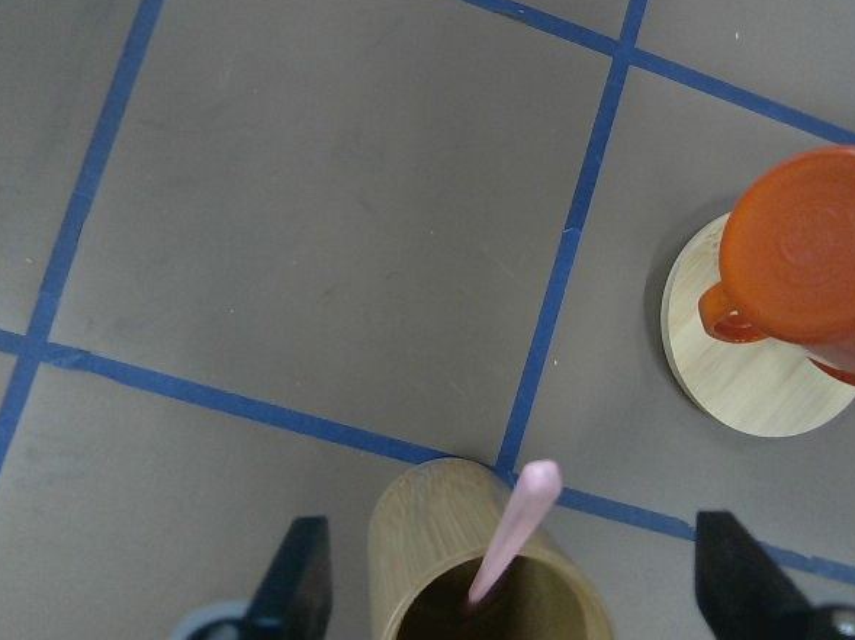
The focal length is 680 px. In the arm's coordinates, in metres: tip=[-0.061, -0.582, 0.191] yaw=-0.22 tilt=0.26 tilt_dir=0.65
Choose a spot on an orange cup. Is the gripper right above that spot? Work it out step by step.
Orange cup: pixel (822, 237)
Going straight down, the gripper lands at: (494, 518)
Error right in the image ≈ 0.112 m
Error up in the image ≈ 0.077 m
Image right, in the arm's axes = (cos(yaw), sin(yaw)) = (cos(-0.22), sin(-0.22)) = (0.976, -0.218)
Image up, in the arm's axes = (-sin(yaw), cos(yaw)) = (0.218, 0.976)
Move = error right × image right + error up × image up = 0.112 × (0.976, -0.218) + 0.077 × (0.218, 0.976) = (0.126, 0.051) m
Goal = tip + move = (-0.061, -0.582) + (0.126, 0.051) = (0.065, -0.531) m
Length of the move = √(0.126² + 0.051²) = 0.136 m
Lined up (within 0.02 m)? 0.136 ≥ 0.02, so no
